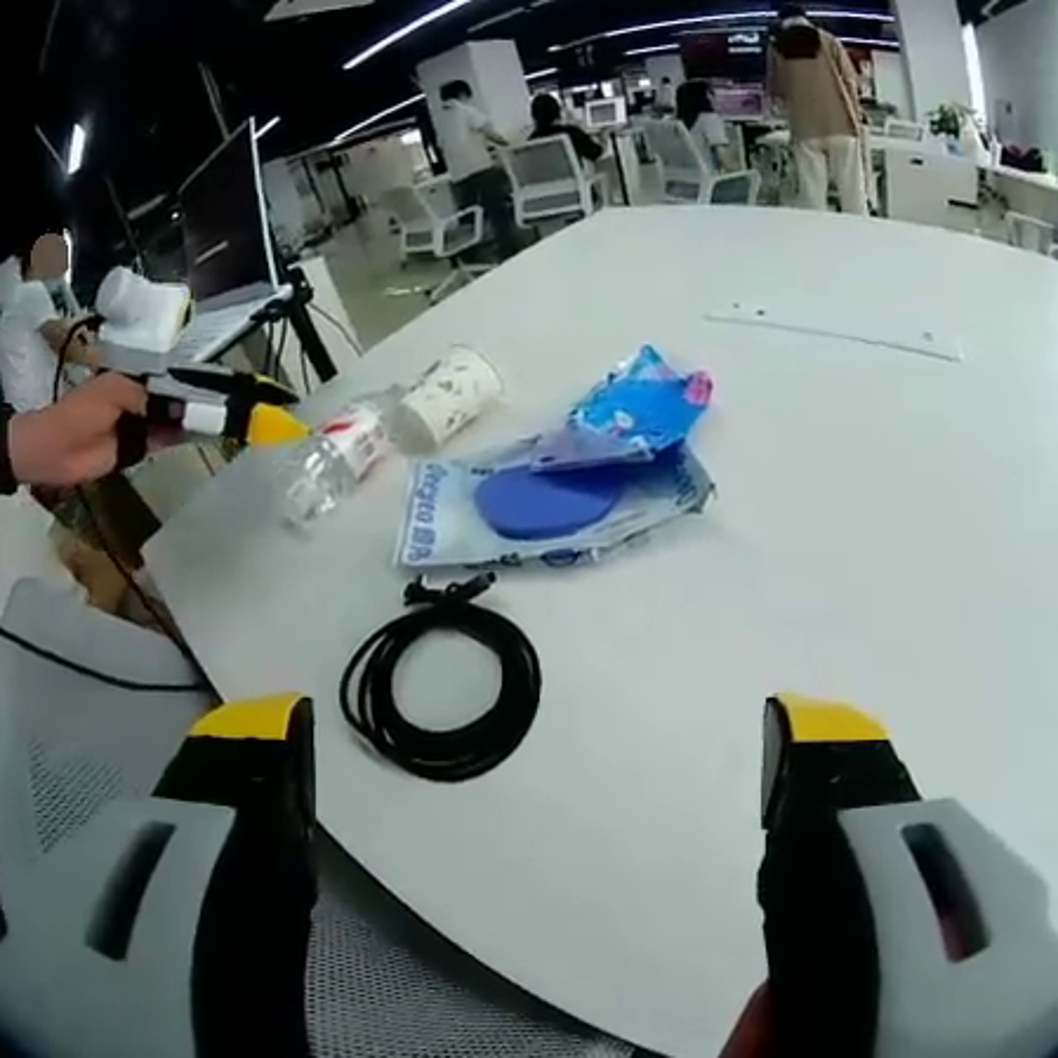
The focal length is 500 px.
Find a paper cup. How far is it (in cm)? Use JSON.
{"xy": [458, 389], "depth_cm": 41.4}
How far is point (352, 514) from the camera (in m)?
0.400
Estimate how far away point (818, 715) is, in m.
0.085
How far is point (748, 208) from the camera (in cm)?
85.9
